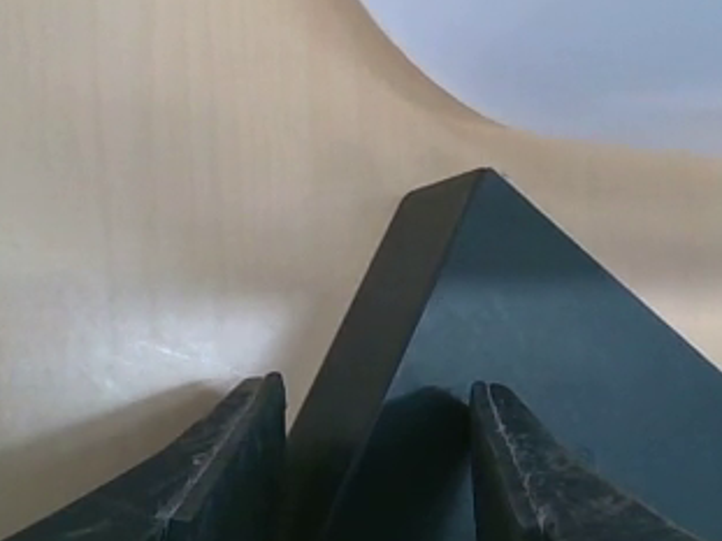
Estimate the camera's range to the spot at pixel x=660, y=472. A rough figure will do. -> About 170 millimeters.
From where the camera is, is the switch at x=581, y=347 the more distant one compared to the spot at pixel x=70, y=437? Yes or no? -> Yes.
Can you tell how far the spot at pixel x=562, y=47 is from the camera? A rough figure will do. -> About 151 millimeters.
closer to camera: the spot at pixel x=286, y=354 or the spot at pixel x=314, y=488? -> The spot at pixel x=314, y=488.
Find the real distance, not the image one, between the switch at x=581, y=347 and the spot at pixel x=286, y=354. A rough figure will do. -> About 53 millimeters.
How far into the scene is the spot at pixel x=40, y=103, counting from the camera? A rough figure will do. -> About 145 millimeters.
